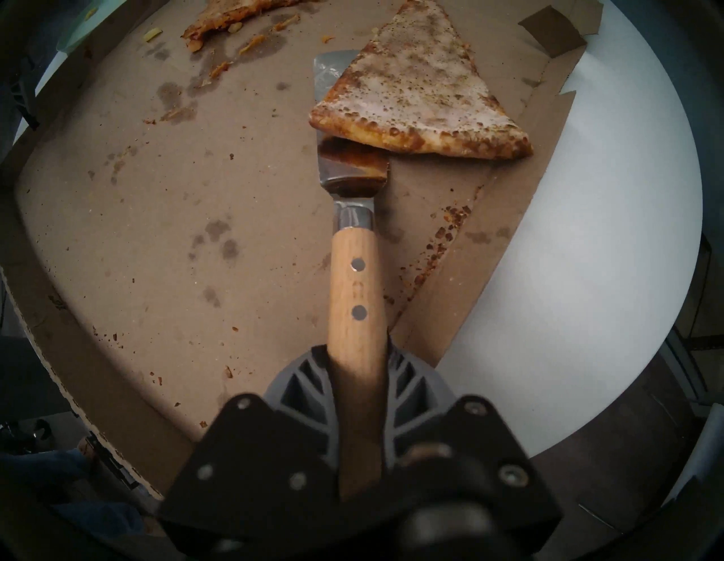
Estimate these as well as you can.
The vector from the pizza slice near (415, 102) to the spatula near (354, 274) has a length of 130 mm.
Along the camera's viewing axis, the pizza slice near (415, 102) is 167 mm out.
The spatula near (354, 274) is at a depth of 109 mm.
